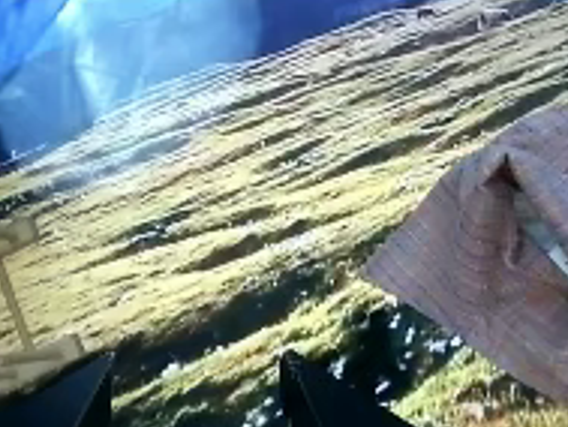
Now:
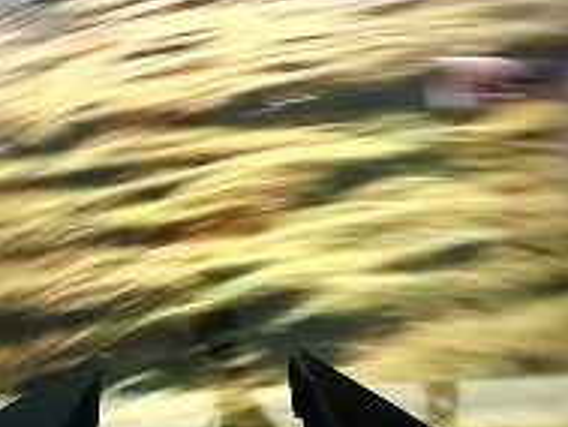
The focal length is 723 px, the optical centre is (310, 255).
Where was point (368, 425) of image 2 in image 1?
on the gripper
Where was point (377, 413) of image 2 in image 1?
on the gripper
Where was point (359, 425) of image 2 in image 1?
on the gripper
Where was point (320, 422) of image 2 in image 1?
on the gripper
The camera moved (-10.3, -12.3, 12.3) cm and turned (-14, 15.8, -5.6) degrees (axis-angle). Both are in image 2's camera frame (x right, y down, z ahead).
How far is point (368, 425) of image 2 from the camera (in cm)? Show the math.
Match in image 1: it moves with the camera, so can't triangulate
Depth by eye ≈ 12.2 cm
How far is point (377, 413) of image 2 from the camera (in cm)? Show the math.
Match in image 1: it moves with the camera, so can't triangulate
Depth by eye ≈ 12.8 cm
